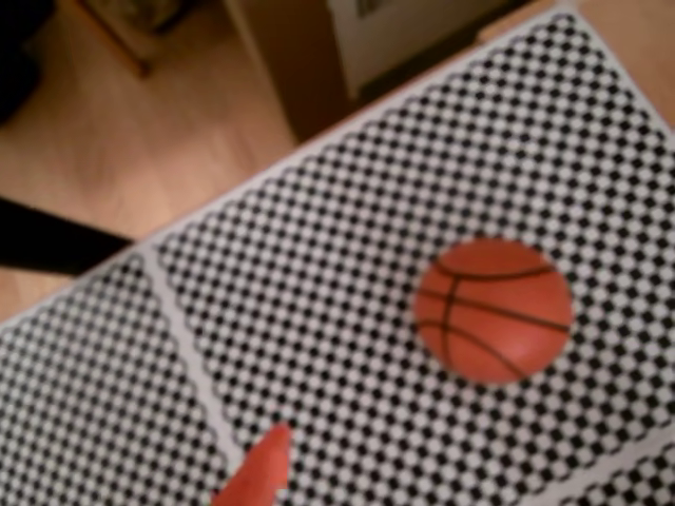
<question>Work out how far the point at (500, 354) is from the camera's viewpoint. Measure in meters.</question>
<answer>Depth: 0.133 meters.</answer>
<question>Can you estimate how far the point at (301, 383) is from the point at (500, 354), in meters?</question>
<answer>The distance is about 0.108 meters.</answer>
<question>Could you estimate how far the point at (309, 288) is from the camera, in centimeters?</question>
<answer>Roughly 20.3 centimeters from the viewpoint.</answer>
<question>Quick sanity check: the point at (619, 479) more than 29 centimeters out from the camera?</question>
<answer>Nope</answer>
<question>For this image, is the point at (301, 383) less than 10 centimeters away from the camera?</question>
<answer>Nope</answer>
